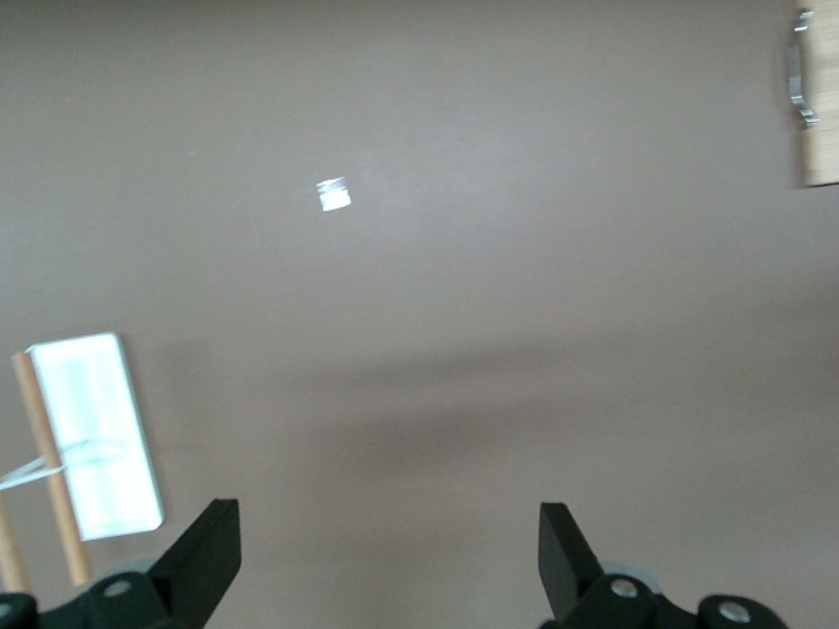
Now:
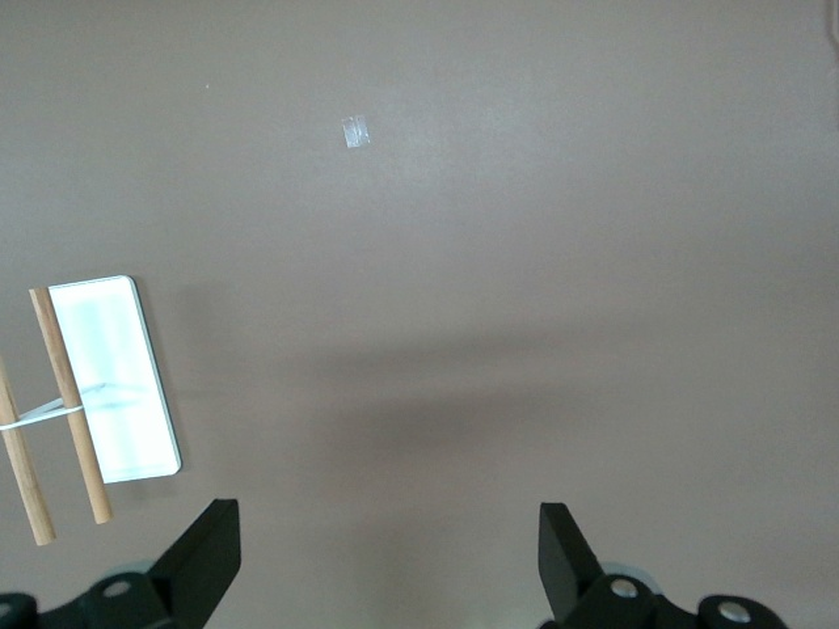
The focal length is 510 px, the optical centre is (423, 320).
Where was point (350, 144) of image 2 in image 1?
[329, 207]
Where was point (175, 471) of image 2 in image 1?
[157, 525]
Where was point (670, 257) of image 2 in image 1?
[641, 310]
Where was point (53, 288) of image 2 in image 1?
[38, 348]
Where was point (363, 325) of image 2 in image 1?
[344, 379]
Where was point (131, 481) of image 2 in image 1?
[112, 537]
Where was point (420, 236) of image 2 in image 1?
[398, 293]
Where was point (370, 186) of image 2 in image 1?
[349, 246]
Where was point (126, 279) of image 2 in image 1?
[112, 336]
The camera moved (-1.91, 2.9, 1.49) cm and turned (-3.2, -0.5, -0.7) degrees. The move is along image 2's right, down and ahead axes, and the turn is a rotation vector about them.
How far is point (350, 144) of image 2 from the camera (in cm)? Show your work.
Match in image 1: (329, 207)
Lens distortion: small
Corrected for the turn = (329, 207) rotated by (3.2, 0.5, 0.7) degrees = (334, 176)
Parallax in y = 176 − 144 = 32 px
Pixels from centre = 176 − 320 = -144 px
Depth = (focal length × move down − pixels from centre × move ahead) ÷ parallax = (510 × 2.9 − (-144) × 1.49) ÷ 32 = (1479 − (-214.56)) ÷ 32 = 1693.56 ÷ 32 = 52.9 cm
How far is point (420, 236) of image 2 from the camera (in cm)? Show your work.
Match in image 1: (398, 293)
Lens distortion: small
Corrected for the turn = (398, 293) rotated by (3.2, 0.5, 0.7) degrees = (403, 264)
Parallax in y = 264 − 236 = 28 px
Pixels from centre = 264 − 320 = -56 px
Depth = (focal length × move down − pixels from centre × move ahead) ÷ parallax = (510 × 2.9 − (-56) × 1.49) ÷ 28 = (1479 − (-83.44)) ÷ 28 = 1562.44 ÷ 28 = 55.8 cm
